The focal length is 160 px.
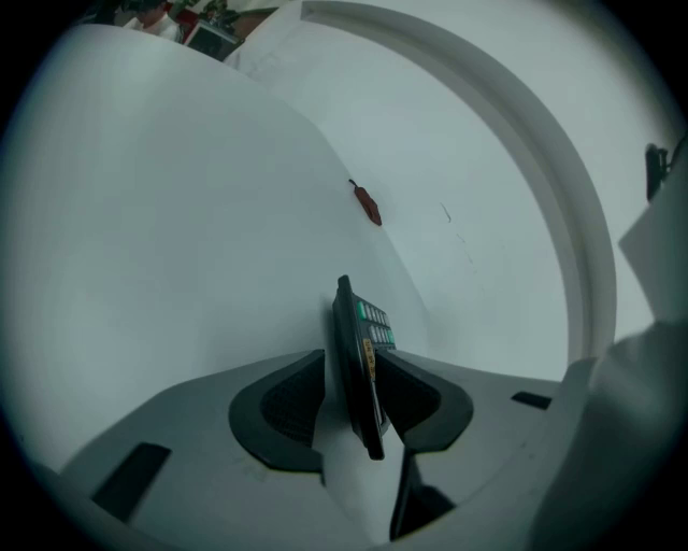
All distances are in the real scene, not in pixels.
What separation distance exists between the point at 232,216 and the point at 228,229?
0.018m

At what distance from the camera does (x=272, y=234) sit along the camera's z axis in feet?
0.537

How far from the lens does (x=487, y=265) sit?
45.2 cm

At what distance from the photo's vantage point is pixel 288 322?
13.1cm

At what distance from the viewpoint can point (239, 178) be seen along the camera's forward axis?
0.501 feet

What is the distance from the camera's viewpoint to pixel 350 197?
0.462 metres

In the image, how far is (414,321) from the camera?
414mm

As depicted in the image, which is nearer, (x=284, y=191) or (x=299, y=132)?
(x=284, y=191)

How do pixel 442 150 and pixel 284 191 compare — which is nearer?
pixel 284 191

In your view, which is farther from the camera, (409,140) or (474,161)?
(409,140)

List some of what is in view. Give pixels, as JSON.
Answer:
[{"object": "calculator", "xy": [358, 366]}]

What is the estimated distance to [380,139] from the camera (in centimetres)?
53.3

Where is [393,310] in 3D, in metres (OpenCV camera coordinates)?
(0.103, 0.078, 0.333)

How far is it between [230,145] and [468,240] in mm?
659

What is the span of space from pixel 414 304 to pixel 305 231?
1.341 ft

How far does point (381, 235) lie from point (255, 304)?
0.479m

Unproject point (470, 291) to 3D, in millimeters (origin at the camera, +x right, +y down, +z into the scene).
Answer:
(446, 61, 496)

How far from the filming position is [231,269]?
0.365 feet
